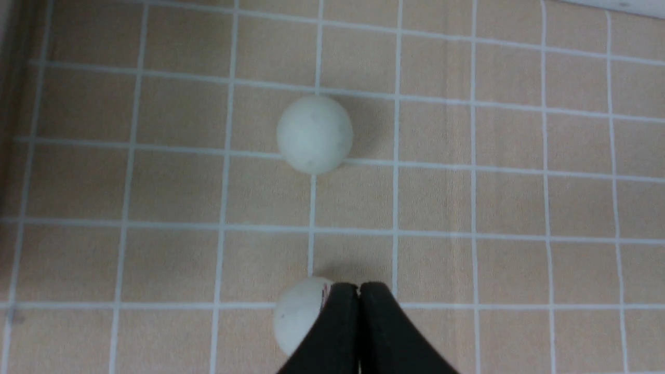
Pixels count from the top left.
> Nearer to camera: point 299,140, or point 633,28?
Point 299,140.
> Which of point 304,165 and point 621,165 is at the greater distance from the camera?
Point 621,165.
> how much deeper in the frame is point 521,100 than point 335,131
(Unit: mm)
61 mm.
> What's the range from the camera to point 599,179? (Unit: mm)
294 mm.
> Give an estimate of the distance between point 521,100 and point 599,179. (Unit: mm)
69 mm.
